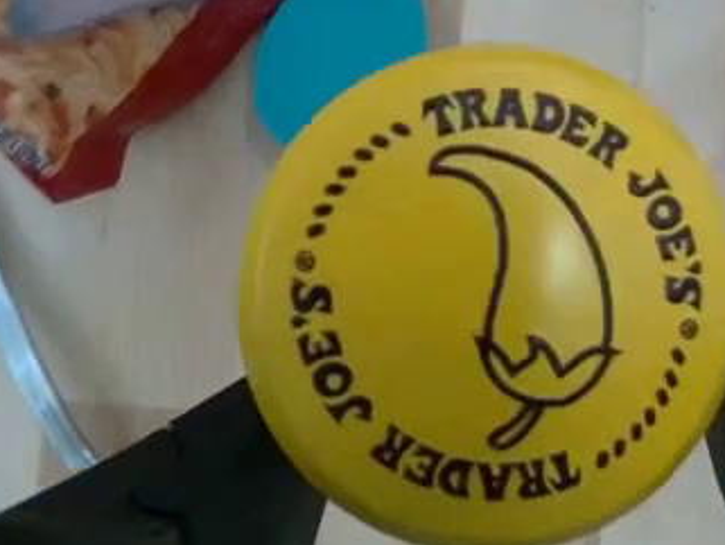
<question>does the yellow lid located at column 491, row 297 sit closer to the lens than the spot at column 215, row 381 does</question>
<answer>yes</answer>
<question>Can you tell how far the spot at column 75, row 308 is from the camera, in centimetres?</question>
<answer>~18.2 cm</answer>
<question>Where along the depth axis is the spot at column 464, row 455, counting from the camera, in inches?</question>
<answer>~2.7 in</answer>
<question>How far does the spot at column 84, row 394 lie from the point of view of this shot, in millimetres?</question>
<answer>~182 mm</answer>
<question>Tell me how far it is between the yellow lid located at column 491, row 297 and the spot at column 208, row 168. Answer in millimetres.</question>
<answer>~122 mm</answer>
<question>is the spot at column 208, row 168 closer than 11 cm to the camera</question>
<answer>no</answer>
